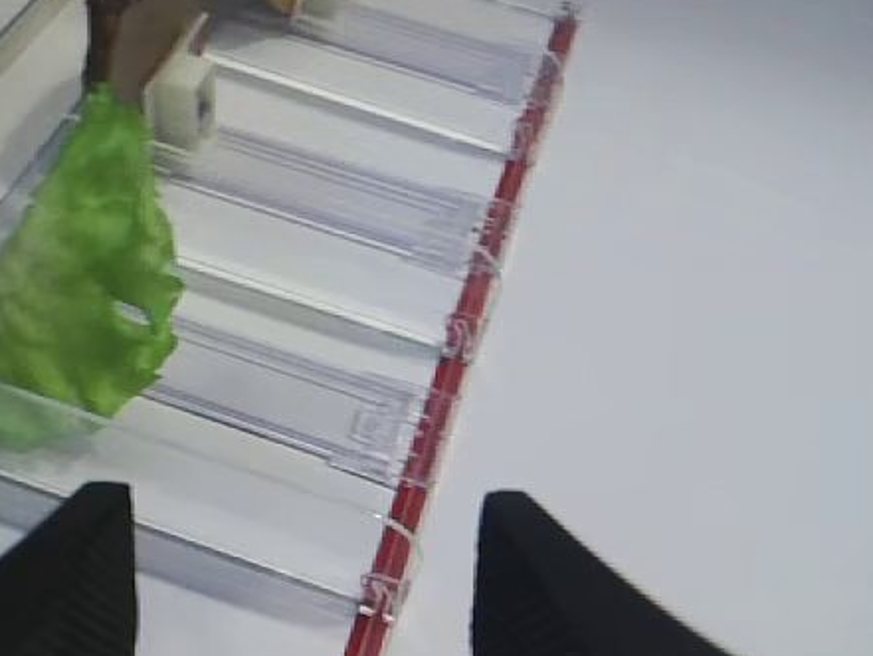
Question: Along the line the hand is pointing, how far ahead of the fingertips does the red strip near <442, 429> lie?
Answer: 7.9 inches

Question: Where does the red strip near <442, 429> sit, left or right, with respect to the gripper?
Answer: right

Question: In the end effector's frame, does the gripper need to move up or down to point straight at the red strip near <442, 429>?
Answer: down

